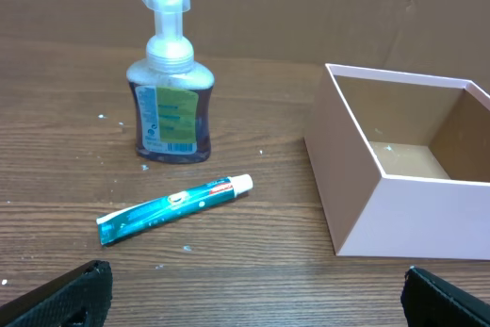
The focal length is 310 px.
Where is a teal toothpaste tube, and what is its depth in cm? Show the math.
Pixel: (174, 209)
Edge pixels: (99, 232), (250, 177)
Size in pixels = √((250 − 99)² + (232 − 177)²) = 161 px
Physical size ≈ 14.6 cm
Distance from the camera = focal length × physical size / size in pixels = 310 × 14.6 / 161 = 28.1 cm
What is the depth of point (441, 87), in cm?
36.9
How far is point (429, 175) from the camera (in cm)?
38.9
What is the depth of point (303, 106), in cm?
48.0
